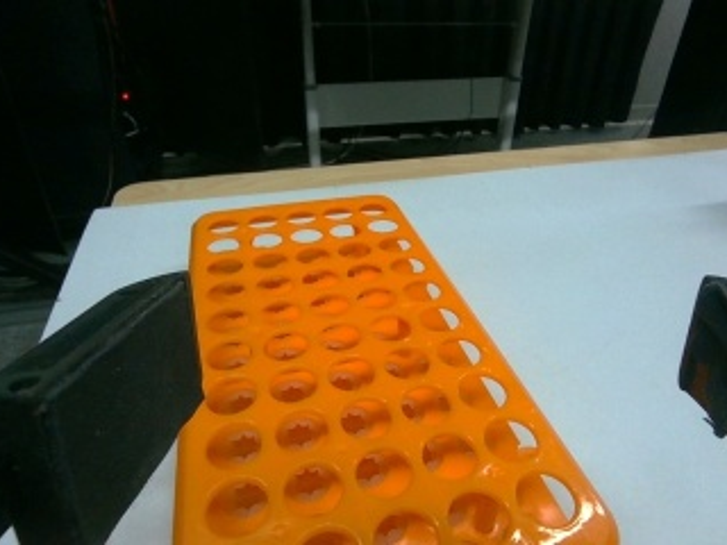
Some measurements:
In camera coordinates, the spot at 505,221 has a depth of forty centimetres.
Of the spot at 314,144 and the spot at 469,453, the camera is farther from the spot at 314,144.
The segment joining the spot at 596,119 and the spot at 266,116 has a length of one hundred sixty-five centimetres.
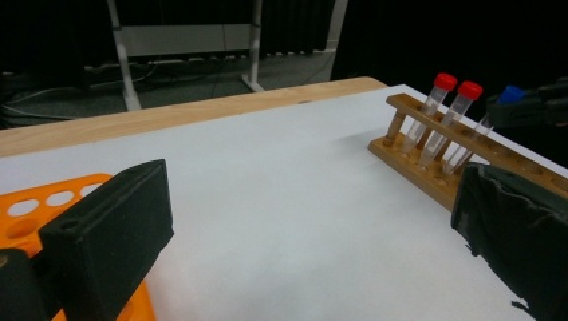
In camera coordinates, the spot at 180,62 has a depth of two hundred eleven centimetres.
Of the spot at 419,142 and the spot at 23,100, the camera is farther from the spot at 23,100.
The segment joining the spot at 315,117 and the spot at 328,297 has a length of thirty centimetres.
